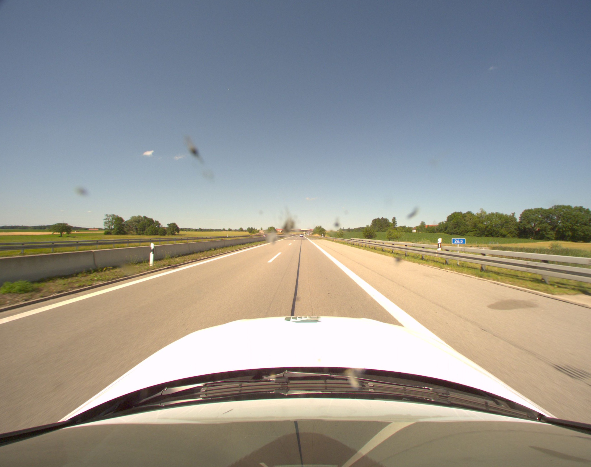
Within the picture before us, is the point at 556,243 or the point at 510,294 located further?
the point at 556,243

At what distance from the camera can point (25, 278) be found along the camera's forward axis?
6229 mm

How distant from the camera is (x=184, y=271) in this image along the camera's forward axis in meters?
9.41

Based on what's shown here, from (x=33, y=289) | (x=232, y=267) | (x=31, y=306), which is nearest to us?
(x=31, y=306)

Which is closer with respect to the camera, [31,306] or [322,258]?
[31,306]

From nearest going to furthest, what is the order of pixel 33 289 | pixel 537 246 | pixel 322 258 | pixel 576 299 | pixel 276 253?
pixel 576 299 → pixel 33 289 → pixel 322 258 → pixel 276 253 → pixel 537 246

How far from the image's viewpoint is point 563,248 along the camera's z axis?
1879 inches

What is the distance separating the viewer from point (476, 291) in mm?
5559

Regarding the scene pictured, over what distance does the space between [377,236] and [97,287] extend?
3065 inches

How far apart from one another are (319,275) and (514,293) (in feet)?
16.8

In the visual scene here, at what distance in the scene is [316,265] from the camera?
1043 centimetres

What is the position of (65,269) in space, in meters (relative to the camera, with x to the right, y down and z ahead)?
(-7.75, 1.22, 7.31)

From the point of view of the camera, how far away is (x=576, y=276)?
5048mm

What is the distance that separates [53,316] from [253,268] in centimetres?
616

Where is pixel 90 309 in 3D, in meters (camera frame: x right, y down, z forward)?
(-4.39, 1.59, 4.64)

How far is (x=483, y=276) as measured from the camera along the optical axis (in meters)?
7.06

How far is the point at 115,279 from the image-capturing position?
302 inches

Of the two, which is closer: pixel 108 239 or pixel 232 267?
pixel 232 267

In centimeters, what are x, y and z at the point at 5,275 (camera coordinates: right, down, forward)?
(-781, 113, 587)

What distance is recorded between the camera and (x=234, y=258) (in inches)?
539

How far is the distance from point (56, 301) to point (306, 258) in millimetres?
10153

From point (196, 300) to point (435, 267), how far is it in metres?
9.21

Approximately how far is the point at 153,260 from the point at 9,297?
16.6ft
